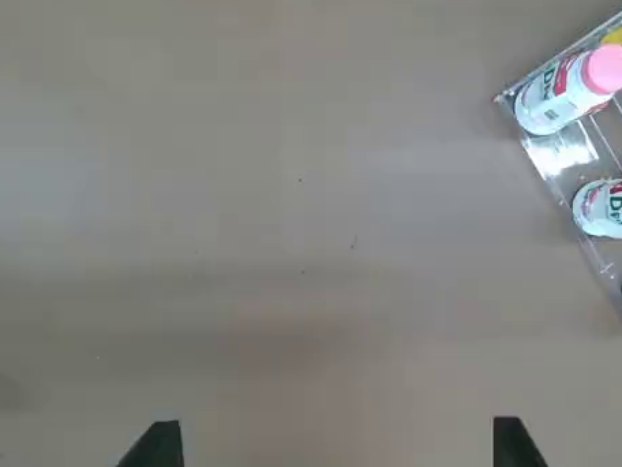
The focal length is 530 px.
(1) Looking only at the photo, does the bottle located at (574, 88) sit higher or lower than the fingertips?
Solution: higher
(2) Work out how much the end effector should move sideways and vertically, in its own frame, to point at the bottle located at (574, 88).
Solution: right 18.8 centimetres, up 15.0 centimetres
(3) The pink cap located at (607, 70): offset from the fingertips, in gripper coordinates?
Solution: right 20.4 centimetres, up 16.0 centimetres, forward 30.3 centimetres
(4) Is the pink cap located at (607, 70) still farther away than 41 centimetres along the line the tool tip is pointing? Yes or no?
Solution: no
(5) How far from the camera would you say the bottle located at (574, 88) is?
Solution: 46.7 centimetres
